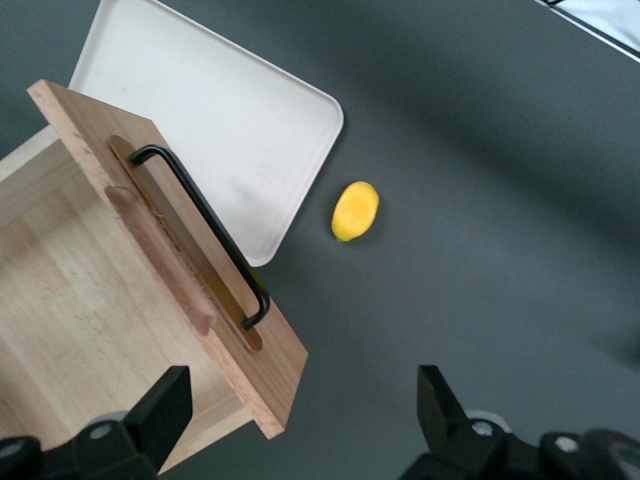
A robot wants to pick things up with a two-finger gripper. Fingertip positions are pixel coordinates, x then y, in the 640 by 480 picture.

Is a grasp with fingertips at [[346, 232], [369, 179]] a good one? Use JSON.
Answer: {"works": false, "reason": "finger_hits_object"}

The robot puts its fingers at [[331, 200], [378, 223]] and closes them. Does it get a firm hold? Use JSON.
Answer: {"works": true}

